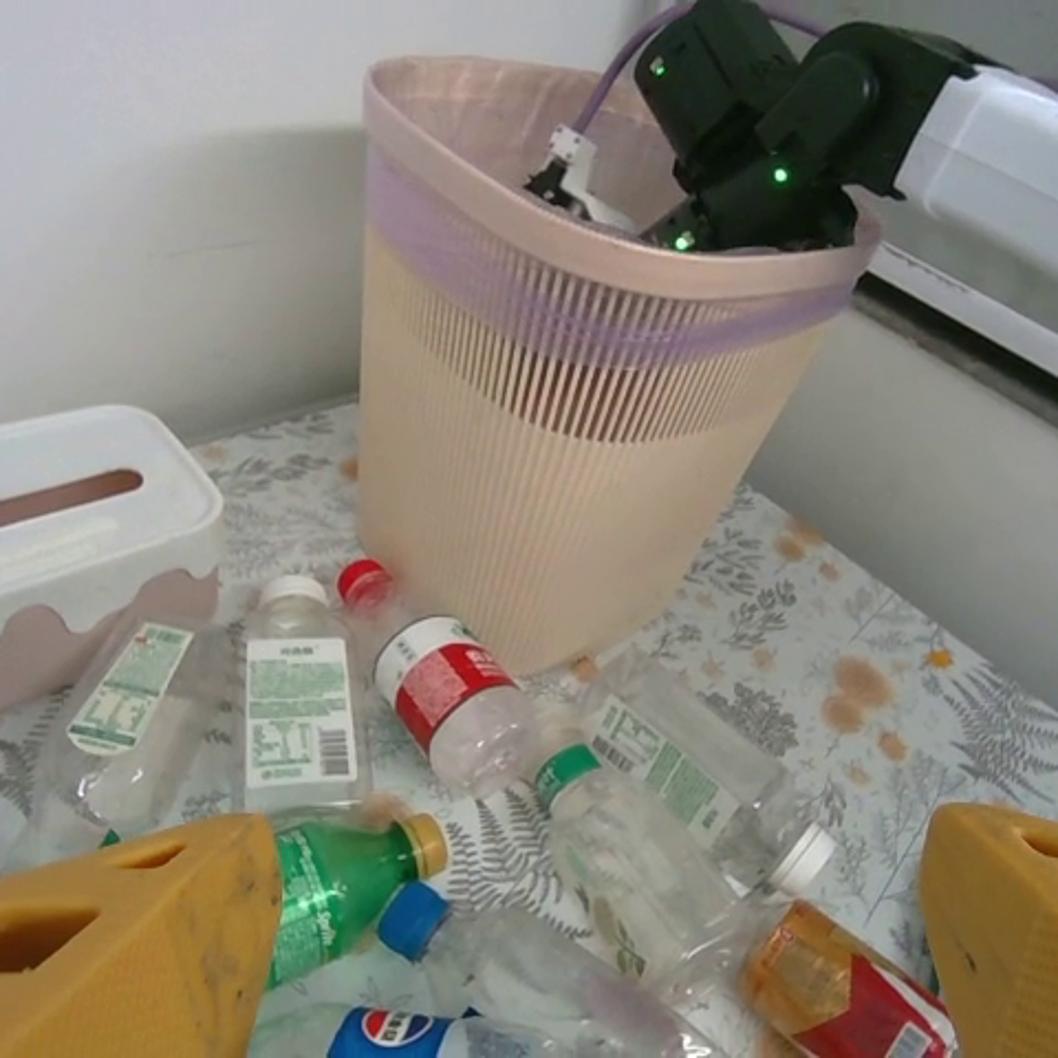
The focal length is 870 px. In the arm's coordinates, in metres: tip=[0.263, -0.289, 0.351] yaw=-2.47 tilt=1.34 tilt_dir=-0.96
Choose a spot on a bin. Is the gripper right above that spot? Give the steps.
Bin: pixel (545, 419)
Spot straight below the gripper: below the picture
Offset right in the picture ≈ 0.012 m
Offset up in the picture ≈ 0.311 m
Picture right, in the arm's axes = (cos(yaw), sin(yaw)) = (cos(-2.47), sin(-2.47)) = (-0.783, -0.622)
Picture up, in the arm's axes = (-sin(yaw), cos(yaw)) = (0.622, -0.783)
Move = offset right × picture right + offset up × picture up = 0.012 × (-0.783, -0.622) + 0.311 × (0.622, -0.783) = (0.184, -0.251) m
New position = tip + move = (0.263, -0.289) + (0.184, -0.251) = (0.447, -0.540) m
Distance to move = √(0.184² + (-0.251)²) = 0.311 m
Lined up (within 0.02 m)? 0.311 ≥ 0.02, so no
